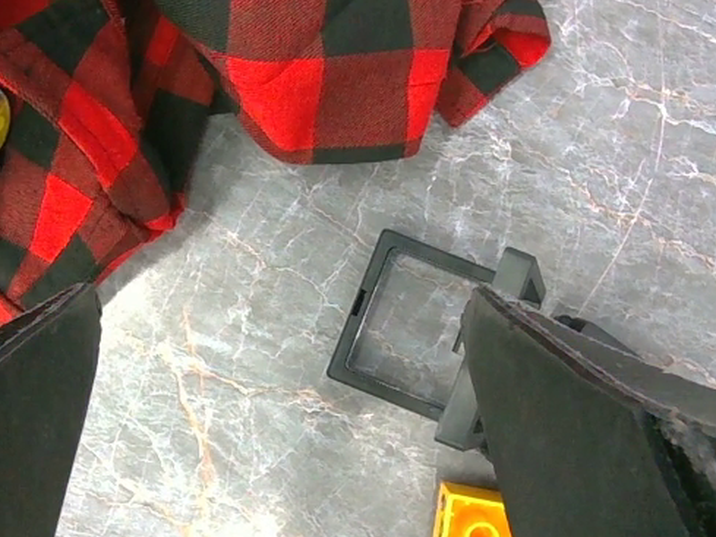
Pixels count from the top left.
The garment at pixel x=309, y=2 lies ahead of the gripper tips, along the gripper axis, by 11.3 centimetres.
